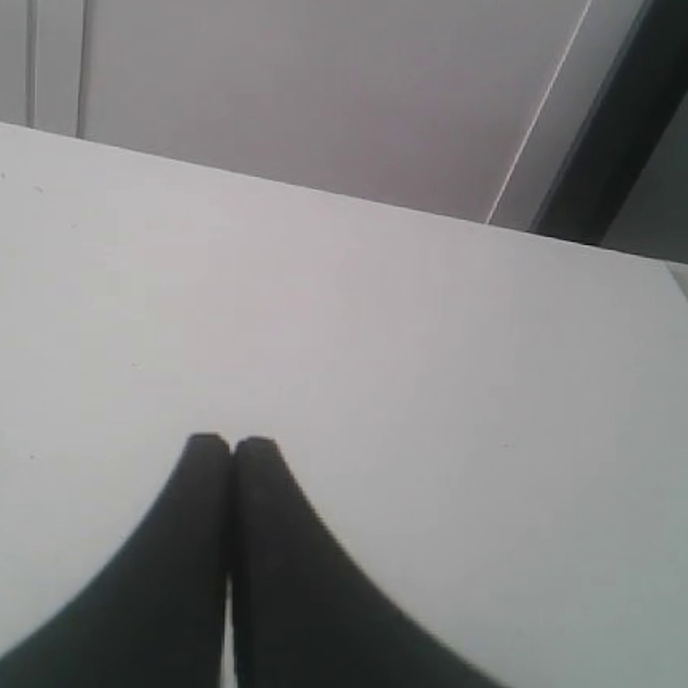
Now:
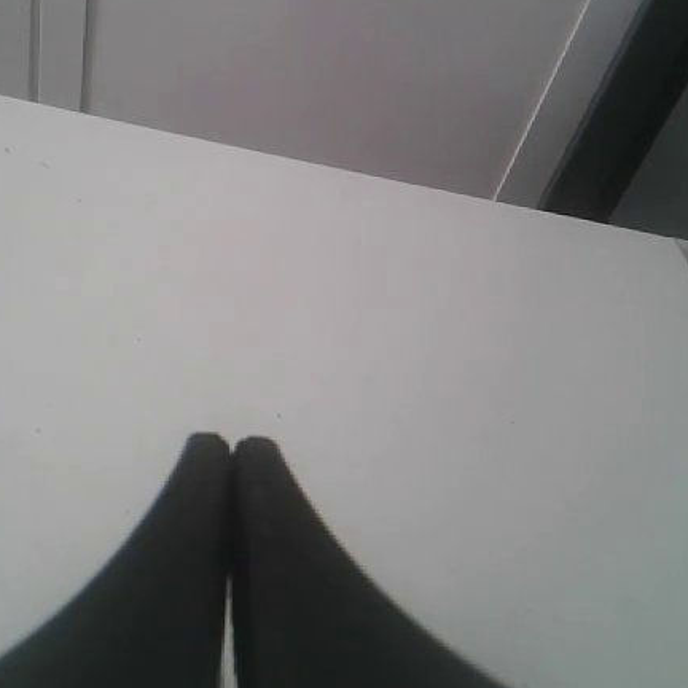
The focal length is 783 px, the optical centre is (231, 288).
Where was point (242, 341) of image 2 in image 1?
[238, 366]
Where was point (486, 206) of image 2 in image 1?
[481, 230]
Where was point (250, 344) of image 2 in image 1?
[246, 369]
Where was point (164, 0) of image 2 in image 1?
[160, 28]
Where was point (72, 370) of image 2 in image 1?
[67, 396]
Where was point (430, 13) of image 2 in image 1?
[423, 40]
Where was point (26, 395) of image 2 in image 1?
[21, 422]
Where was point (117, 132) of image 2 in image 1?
[113, 158]
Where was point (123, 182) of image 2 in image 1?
[119, 207]
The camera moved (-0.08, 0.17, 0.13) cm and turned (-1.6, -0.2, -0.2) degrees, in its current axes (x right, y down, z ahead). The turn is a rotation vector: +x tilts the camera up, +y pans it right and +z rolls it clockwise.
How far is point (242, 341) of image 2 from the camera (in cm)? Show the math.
Same point in image 1: (238, 366)
Lens distortion: small
Corrected for the turn = (238, 366) rotated by (1.6, 0.2, 0.2) degrees = (240, 344)
Parallax in y = 344 - 341 = 3 px, too small to triangulate
Depth by eye ≈ 38.7 cm
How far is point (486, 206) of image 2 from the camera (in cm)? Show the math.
Same point in image 1: (481, 230)
Lens distortion: small
Corrected for the turn = (481, 230) rotated by (1.6, 0.2, 0.2) degrees = (485, 209)
Parallax in y = 209 - 206 = 3 px, too small to triangulate
Depth by eye ≈ 53.3 cm
